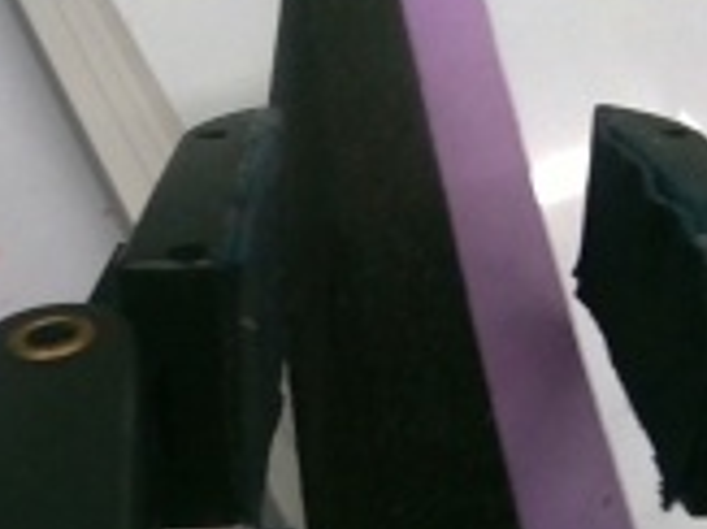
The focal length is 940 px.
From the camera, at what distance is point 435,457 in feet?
0.34

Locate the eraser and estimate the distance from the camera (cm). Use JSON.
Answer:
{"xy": [440, 379], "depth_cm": 10.8}

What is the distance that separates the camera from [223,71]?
0.19 meters

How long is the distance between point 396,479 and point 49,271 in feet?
0.32

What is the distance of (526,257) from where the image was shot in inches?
4.90

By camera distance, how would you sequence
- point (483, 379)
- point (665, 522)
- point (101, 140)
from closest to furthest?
point (483, 379), point (665, 522), point (101, 140)

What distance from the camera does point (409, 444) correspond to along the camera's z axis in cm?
10.3

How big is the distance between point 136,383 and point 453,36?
0.344 ft

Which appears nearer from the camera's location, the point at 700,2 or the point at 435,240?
the point at 435,240

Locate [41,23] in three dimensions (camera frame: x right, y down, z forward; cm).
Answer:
(-6.2, -4.8, 18.9)

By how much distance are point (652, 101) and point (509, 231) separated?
0.09 metres

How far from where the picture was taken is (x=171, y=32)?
0.20 m

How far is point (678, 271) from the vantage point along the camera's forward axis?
0.289 feet

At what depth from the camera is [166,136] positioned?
0.590ft

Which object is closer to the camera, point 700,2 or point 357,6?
point 357,6

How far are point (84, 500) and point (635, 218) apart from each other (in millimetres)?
63

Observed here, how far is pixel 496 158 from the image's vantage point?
0.14 meters

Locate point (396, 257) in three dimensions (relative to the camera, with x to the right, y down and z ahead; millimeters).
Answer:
(6, -1, 122)
